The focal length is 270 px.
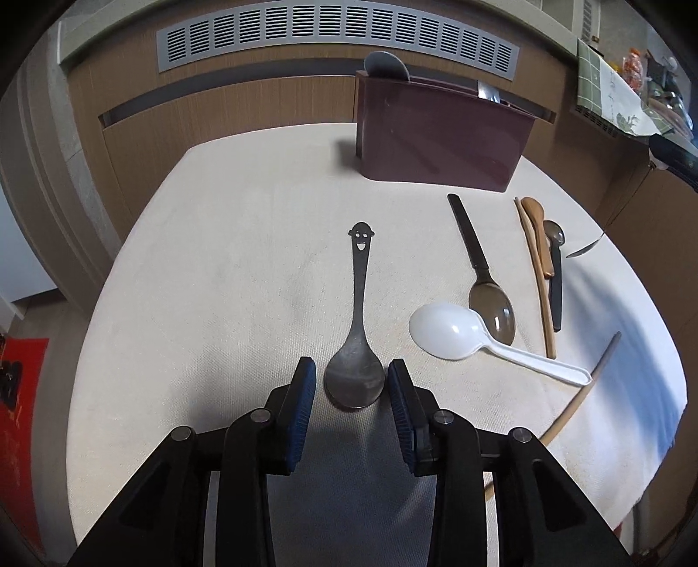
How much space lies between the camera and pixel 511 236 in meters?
0.210

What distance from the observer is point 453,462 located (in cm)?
5.5

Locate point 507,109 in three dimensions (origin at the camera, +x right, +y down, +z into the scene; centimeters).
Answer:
(15.3, -18.0, 18.1)

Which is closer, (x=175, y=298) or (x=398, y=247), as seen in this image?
(x=175, y=298)

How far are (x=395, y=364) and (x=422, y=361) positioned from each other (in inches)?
1.00

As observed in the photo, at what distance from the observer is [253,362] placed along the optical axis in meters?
0.127

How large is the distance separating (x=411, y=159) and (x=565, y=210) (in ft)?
0.794

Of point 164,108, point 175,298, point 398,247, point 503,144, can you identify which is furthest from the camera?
point 164,108

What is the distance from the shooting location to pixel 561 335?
0.145 m

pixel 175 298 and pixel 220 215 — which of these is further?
pixel 220 215

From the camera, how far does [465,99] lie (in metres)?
0.178

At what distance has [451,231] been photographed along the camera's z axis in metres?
0.204

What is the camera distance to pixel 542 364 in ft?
0.429

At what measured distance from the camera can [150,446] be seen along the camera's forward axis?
0.295 feet

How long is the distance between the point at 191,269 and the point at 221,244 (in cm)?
3.0

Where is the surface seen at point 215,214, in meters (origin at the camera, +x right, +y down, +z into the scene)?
(-0.117, -0.070, 0.205)

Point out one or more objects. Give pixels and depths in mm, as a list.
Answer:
- dark-handled spoon (484, 279): 170 mm
- smiley-handled metal spoon (358, 340): 138 mm
- maroon utensil caddy (440, 135): 210 mm
- cloth-covered counter (219, 270): 164 mm
- white plastic spoon (462, 339): 138 mm

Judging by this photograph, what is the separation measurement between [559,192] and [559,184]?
311 mm
